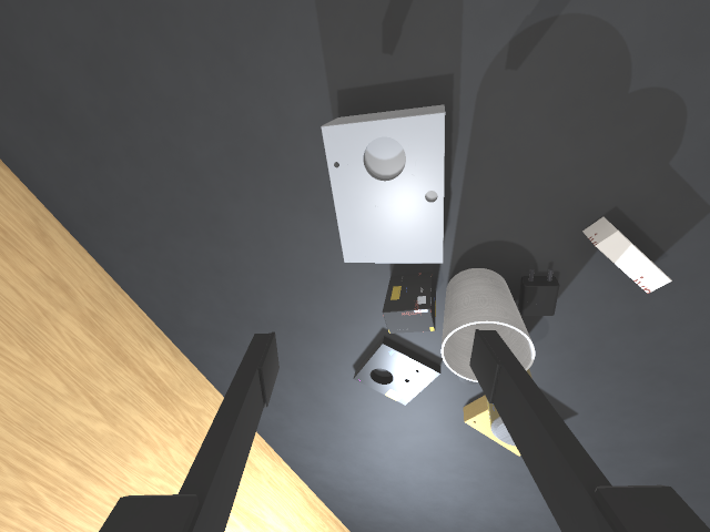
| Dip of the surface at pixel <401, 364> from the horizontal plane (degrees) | 0 |
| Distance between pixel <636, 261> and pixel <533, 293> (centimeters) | 9.5 |
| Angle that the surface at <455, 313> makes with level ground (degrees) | 86 |
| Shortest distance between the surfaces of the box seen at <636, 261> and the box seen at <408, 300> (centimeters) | 16.4 |
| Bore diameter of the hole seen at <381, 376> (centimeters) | 3.8 |
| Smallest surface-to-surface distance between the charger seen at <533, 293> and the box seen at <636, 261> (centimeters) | 4.6 |
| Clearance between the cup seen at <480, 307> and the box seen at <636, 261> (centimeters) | 9.1 |
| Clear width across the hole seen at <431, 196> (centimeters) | 1.1 |
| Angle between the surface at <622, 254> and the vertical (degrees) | 90 |
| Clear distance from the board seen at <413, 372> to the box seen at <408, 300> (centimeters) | 8.0 |
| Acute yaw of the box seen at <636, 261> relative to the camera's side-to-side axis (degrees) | 36 |
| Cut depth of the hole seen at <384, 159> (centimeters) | 0.8 |
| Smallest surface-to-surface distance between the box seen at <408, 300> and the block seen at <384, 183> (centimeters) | 4.7 |
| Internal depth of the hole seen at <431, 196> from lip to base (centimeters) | 0.5 |
